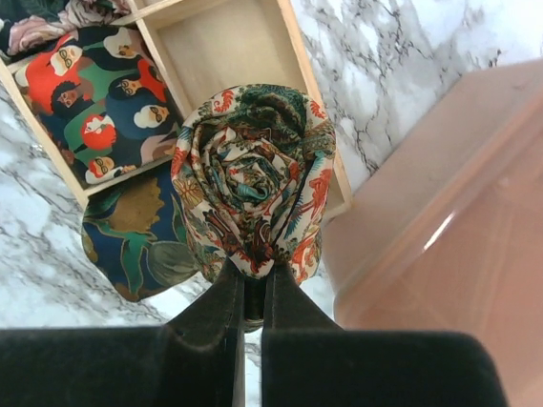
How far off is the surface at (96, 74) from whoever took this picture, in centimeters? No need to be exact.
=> 18
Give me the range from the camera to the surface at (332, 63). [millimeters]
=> 274
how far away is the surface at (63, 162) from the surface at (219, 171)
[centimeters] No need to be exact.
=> 13
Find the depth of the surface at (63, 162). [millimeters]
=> 216
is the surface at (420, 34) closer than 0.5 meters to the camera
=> Yes
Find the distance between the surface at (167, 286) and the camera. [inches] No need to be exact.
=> 9
